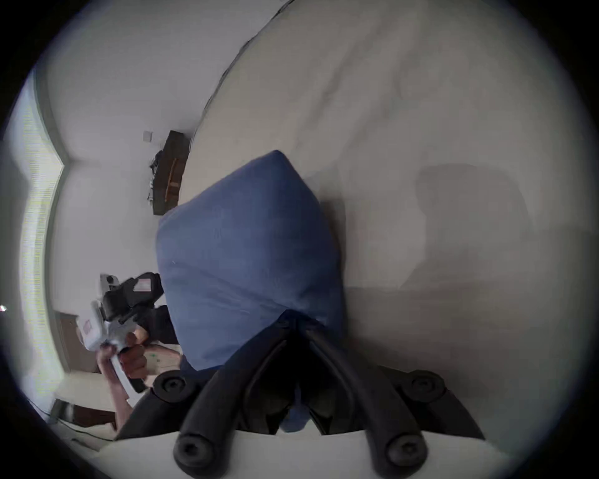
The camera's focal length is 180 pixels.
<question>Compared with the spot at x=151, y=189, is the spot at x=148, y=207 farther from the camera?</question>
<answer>Yes</answer>
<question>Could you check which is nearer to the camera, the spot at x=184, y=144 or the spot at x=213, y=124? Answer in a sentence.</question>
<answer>The spot at x=213, y=124 is closer to the camera.</answer>
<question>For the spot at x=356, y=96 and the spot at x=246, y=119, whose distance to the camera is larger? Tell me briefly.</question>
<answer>Farther: the spot at x=246, y=119</answer>
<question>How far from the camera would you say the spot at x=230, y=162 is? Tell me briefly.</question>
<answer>0.230 metres, roughly.</answer>
